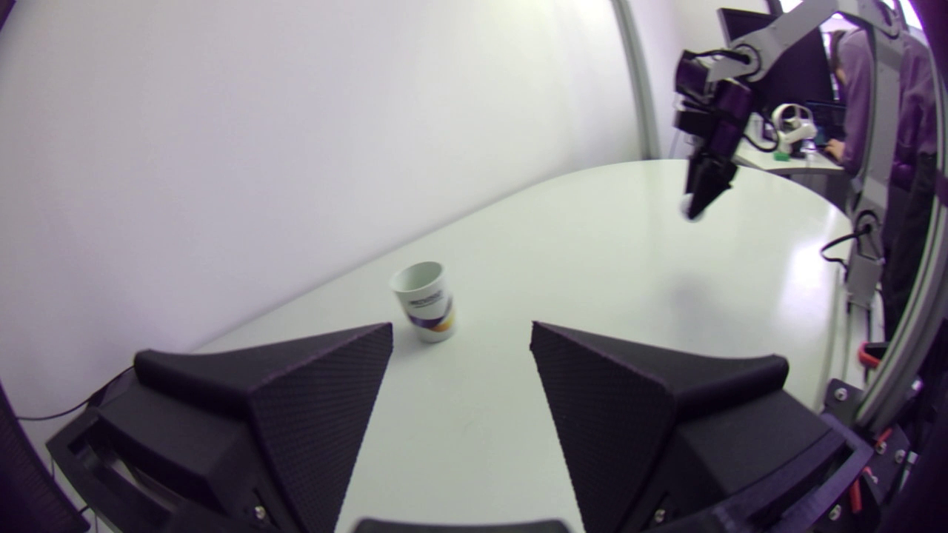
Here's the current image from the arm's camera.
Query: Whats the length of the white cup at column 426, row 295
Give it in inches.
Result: 4.8 inches
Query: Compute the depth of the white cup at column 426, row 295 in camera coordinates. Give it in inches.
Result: 17.5 inches
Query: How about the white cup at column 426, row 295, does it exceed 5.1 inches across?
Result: no
